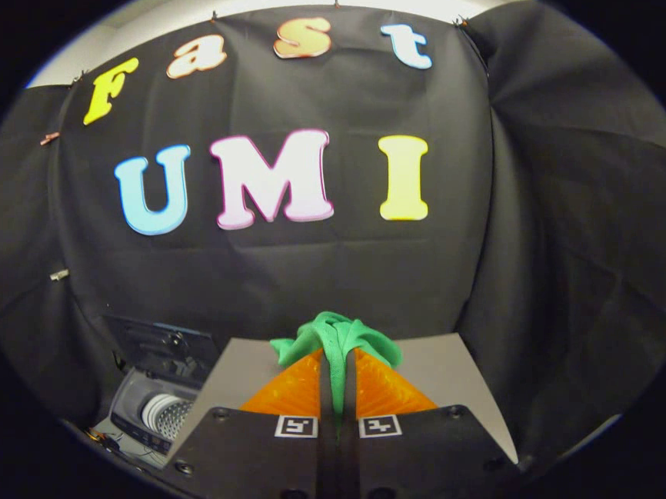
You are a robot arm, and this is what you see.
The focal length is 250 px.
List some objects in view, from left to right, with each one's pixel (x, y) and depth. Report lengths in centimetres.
- blue letter U: [175, 197]; 66.6 cm
- yellow letter I: [404, 153]; 72.4 cm

